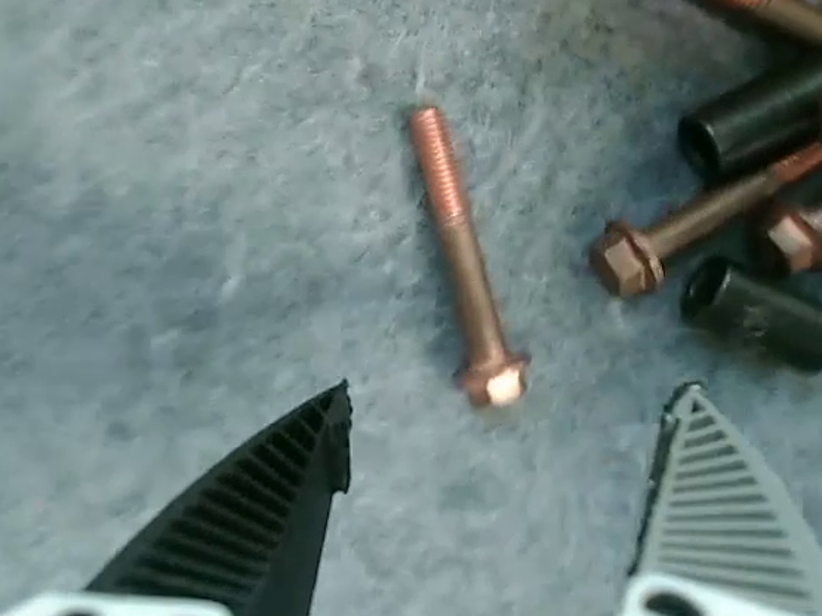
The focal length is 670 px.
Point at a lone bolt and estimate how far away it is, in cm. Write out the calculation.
Location: (458, 245)
Endpoints: (440, 111), (500, 404)
Size in pixels = sqrt((500 - 440)**2 + (404 - 111)**2) = 299 px
Real size ~ 7.5 cm
Distance = focal length * real size / size in pixels = 670 * 7.5 / 299 = 16.8 cm
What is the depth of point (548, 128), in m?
0.17
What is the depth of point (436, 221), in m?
0.17
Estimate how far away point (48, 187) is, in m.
0.18
